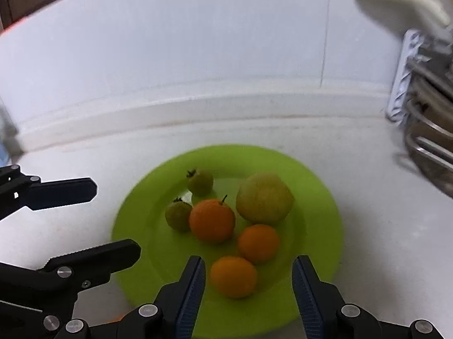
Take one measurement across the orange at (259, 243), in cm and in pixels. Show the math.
Real size ≈ 3.3 cm
Opposite edges: (242, 231), (275, 254)
Apparent size = √((275 - 242)² + (254 - 231)²) = 40 px
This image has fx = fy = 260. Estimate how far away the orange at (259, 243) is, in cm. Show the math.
Distance = focal length · real size / apparent size = 260 · 3.3 / 40 = 21.4 cm
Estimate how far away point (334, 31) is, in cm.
29.5
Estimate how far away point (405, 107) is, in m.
0.347
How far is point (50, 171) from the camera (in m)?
0.325
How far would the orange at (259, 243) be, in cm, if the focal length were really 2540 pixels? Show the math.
Distance = focal length · real size / apparent size = 2540 · 3.3 / 40 = 209.6 cm
